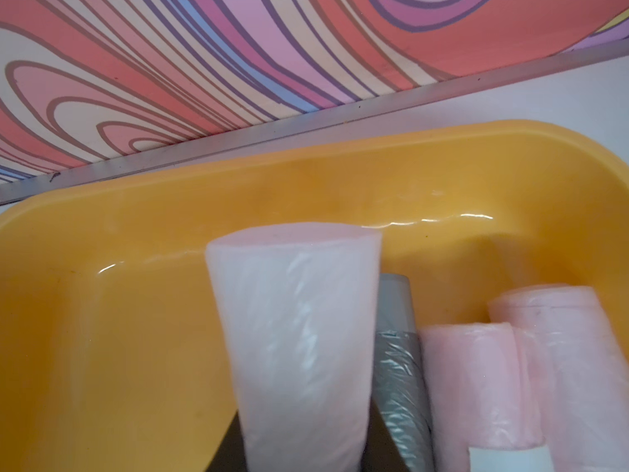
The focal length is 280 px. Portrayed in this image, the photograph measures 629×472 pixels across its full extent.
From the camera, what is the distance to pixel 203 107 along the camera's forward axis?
0.25 meters

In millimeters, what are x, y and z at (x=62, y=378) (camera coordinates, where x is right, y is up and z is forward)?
(-167, -88, 177)

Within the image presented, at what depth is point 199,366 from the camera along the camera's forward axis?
18.1cm

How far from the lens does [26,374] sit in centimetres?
15.9

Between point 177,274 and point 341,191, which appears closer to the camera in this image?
point 341,191

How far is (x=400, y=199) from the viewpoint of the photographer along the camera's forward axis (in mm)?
186

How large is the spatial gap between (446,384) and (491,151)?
118mm

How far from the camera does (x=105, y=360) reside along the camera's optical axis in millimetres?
184

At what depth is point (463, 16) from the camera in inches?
9.16

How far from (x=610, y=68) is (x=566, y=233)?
0.19 metres

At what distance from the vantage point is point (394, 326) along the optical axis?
0.14m

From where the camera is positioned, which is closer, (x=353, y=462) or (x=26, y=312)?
(x=353, y=462)

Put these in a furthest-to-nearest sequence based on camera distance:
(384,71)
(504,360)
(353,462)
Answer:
(384,71) > (504,360) > (353,462)

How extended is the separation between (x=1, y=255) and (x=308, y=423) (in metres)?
0.20

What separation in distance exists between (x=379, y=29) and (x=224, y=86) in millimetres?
136

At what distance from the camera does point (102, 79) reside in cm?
20.8

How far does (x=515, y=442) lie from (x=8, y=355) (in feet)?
0.86

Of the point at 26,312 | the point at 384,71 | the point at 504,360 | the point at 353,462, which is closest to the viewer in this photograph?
the point at 353,462

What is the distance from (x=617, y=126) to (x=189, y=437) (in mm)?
376

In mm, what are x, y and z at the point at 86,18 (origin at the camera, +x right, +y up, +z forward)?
(-151, 134, 175)

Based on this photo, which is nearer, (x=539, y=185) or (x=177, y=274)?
(x=539, y=185)

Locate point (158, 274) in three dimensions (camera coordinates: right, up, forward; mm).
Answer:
(-115, -26, 200)

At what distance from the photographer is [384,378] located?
0.459 feet
